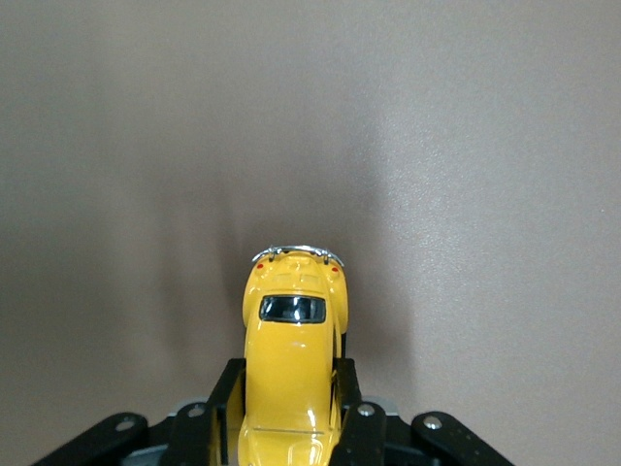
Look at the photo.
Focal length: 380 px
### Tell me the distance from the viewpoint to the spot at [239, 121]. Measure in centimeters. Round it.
about 17 centimeters

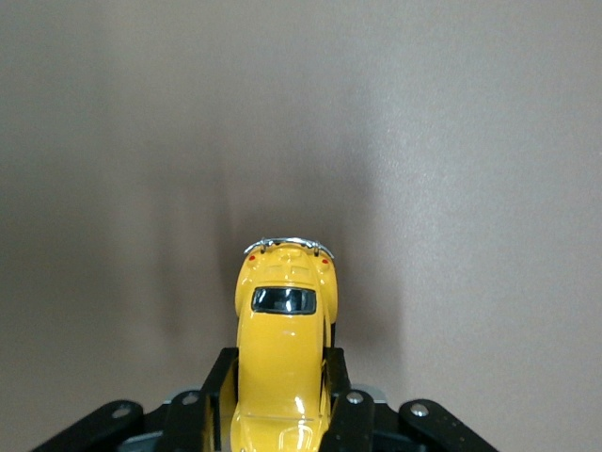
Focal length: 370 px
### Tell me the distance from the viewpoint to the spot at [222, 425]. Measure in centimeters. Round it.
about 13 centimeters

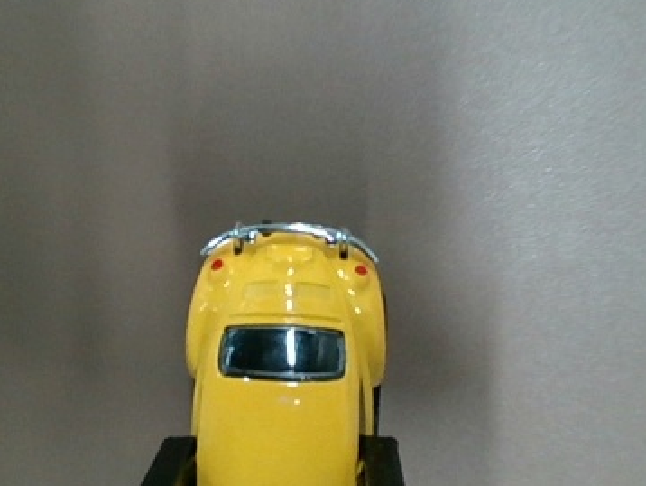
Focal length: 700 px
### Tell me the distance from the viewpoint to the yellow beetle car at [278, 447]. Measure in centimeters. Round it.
about 14 centimeters

